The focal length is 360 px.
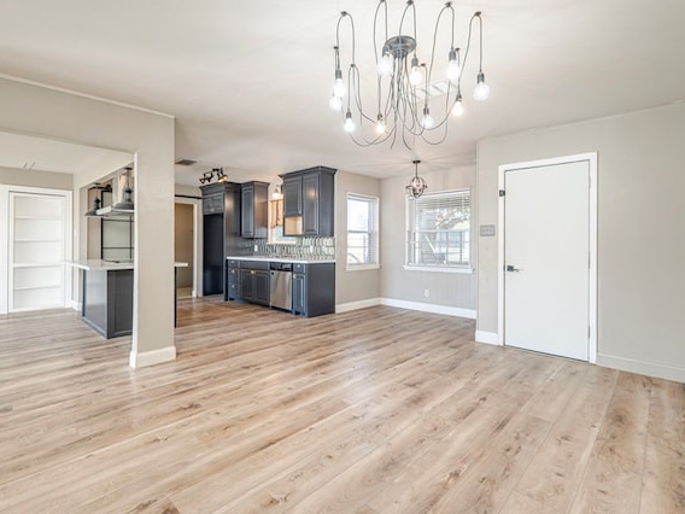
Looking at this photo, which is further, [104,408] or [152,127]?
[152,127]

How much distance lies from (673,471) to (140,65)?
14.0ft

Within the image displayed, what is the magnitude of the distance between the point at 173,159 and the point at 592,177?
14.2 feet

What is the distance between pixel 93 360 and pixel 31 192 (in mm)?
4481

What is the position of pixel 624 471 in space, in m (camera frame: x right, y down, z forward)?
(1.54, 1.17, 1.99)

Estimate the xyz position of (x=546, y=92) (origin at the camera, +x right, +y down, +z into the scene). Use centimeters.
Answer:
(175, -141, 311)

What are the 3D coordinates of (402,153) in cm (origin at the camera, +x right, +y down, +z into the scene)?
(86, -149, 526)

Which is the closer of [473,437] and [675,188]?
[473,437]

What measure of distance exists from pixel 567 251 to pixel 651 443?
213 cm

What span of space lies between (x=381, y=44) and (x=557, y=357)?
3601mm

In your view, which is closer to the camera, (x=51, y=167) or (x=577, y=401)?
(x=577, y=401)

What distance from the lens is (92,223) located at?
267 inches

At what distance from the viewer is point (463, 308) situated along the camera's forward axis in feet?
19.9

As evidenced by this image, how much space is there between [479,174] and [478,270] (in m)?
1.22

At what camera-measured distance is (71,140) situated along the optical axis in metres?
3.17

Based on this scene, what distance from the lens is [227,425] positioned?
2.46m

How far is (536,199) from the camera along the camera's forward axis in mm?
4133

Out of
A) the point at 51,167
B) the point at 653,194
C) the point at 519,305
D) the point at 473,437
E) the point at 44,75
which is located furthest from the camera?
the point at 51,167

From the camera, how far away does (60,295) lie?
22.3 feet

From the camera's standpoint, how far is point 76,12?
208 cm

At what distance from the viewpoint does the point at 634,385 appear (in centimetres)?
320

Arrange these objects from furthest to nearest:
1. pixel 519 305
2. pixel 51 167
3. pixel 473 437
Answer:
1. pixel 51 167
2. pixel 519 305
3. pixel 473 437

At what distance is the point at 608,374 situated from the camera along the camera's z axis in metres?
3.45
